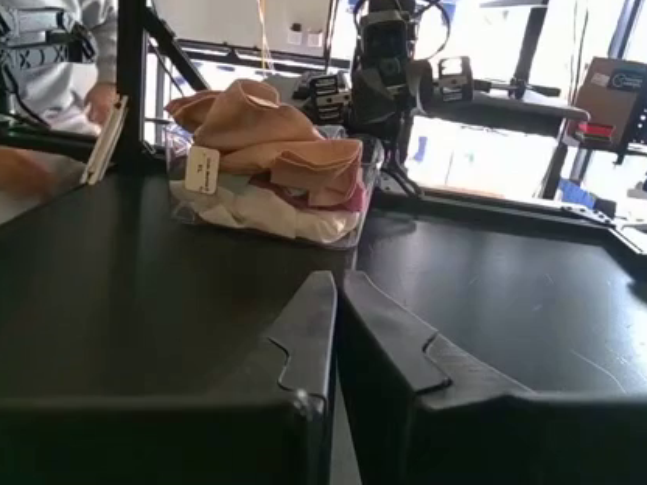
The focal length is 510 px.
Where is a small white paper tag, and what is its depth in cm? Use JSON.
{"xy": [204, 157], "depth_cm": 55.1}
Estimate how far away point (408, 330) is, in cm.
7.6
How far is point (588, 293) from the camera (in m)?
0.563
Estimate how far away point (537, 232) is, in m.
0.732
